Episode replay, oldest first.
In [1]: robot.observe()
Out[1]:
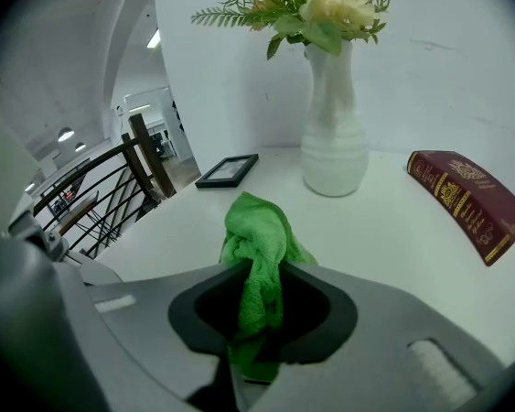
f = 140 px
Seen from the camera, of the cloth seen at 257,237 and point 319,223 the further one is point 319,223.
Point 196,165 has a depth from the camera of 127.0 inches.
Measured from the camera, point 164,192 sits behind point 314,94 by 63.2 inches.
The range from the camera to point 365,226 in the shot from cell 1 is 5.4 inches.
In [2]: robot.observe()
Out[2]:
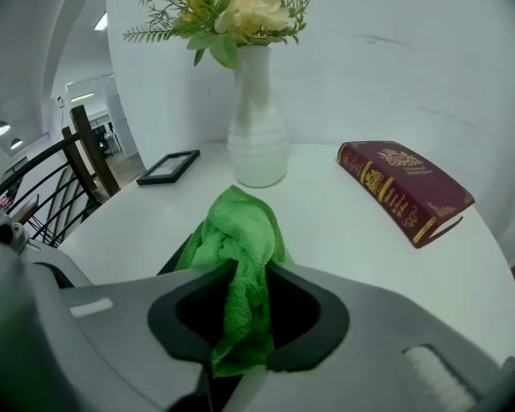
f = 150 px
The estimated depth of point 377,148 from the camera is 8.9 inches.
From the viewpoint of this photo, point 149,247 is 6.5 inches away.
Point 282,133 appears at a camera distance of 7.6 inches.
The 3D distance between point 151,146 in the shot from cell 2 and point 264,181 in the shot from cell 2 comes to 25.9 inches.
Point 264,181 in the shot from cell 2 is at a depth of 9.1 inches.
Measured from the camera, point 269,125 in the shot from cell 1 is 15.8 inches away.
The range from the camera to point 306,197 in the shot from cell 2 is 8.4 inches.
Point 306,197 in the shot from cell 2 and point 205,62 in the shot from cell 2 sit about 18.4 inches from each other.
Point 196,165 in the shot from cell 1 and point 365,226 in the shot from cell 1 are 143.8 inches apart.
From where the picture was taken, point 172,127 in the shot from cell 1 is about 139.5 inches away.
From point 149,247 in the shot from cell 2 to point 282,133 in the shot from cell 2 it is 9.5 inches.
